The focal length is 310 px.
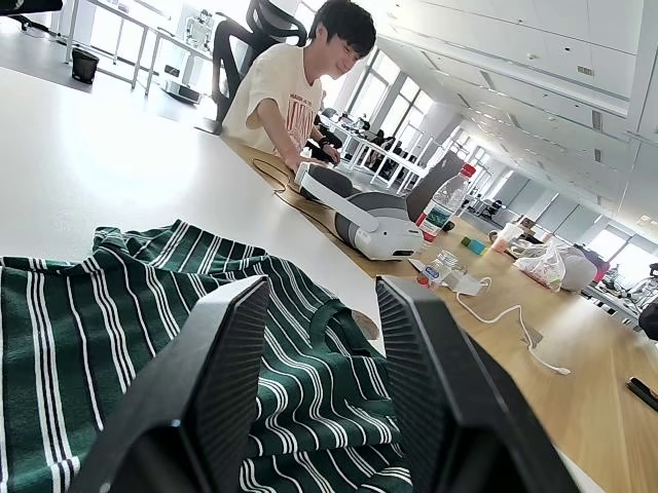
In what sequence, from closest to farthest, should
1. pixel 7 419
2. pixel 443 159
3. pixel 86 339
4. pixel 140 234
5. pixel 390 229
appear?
pixel 7 419 → pixel 86 339 → pixel 140 234 → pixel 390 229 → pixel 443 159

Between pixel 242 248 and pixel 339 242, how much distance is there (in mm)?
231

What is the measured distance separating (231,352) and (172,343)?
12 mm

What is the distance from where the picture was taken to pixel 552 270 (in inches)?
48.26

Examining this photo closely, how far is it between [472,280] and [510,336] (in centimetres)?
12.8

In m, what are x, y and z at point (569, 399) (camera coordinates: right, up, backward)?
(0.355, -0.198, -0.458)

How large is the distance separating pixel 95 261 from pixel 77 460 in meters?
0.156

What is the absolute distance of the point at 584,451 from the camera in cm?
35.9

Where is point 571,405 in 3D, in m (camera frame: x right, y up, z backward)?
(0.348, -0.202, -0.445)

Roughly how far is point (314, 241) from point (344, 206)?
3.53 inches

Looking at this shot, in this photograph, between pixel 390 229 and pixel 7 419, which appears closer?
pixel 7 419

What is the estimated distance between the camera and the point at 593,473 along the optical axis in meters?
0.329

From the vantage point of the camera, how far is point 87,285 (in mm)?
227

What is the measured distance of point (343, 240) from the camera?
586mm

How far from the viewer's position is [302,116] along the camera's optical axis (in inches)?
42.27

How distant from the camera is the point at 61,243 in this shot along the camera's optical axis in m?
0.253

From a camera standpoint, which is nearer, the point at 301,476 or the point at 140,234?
the point at 301,476

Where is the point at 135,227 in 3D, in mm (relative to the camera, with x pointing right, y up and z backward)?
(-196, 38, -319)

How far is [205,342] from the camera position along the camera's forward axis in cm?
6.4

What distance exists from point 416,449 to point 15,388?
0.643ft

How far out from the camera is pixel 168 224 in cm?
35.4

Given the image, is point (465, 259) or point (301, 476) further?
point (465, 259)

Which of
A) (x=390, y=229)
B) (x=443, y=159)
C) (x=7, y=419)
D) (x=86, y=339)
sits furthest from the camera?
(x=443, y=159)
